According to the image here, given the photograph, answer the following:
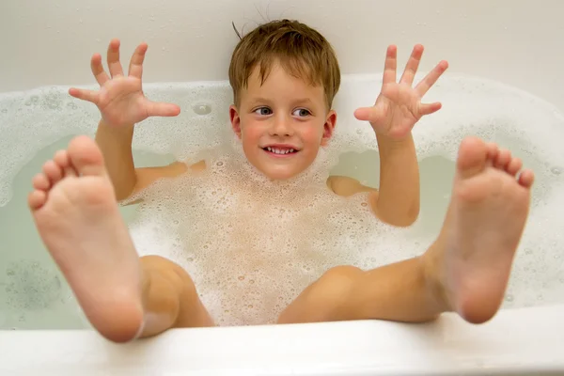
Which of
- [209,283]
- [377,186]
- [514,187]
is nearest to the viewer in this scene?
[514,187]

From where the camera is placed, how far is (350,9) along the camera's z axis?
1.30 m

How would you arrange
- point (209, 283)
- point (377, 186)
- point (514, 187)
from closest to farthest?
point (514, 187) → point (209, 283) → point (377, 186)

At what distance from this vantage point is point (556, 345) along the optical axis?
0.66 metres

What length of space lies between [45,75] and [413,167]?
87 centimetres

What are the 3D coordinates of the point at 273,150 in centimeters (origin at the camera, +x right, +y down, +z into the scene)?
(-2, -7, 109)

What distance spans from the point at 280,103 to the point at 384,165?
223mm

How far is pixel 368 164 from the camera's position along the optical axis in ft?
4.16

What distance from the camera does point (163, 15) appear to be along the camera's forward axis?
1286mm

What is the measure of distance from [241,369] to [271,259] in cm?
43

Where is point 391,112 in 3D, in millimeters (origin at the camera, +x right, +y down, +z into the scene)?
(192, -133, 1007)

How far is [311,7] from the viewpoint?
1280mm

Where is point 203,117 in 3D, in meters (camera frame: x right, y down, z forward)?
(-0.18, -0.16, 1.32)

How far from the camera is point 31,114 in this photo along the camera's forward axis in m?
1.30

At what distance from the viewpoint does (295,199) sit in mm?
1156

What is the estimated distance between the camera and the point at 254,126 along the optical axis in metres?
1.08

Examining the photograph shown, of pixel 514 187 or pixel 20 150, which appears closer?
pixel 514 187

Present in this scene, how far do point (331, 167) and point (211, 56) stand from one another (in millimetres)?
383

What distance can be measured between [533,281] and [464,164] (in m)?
0.48

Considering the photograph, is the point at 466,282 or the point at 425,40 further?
the point at 425,40

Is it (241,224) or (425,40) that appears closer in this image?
(241,224)

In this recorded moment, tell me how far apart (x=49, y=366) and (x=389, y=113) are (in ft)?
2.18

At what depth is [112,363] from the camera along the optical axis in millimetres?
646
